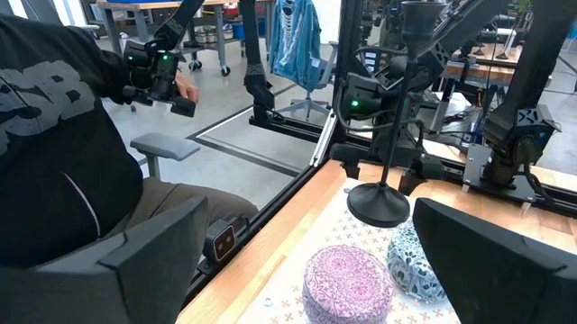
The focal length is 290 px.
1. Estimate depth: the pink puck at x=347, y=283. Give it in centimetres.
19.6 cm.
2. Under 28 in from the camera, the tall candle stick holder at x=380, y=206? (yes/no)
Yes.
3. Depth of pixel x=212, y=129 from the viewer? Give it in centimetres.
276.0 cm.
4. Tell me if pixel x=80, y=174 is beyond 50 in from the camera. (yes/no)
No.
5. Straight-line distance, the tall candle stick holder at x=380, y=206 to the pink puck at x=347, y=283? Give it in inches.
5.0 in.
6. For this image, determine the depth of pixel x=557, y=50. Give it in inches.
18.9 in.
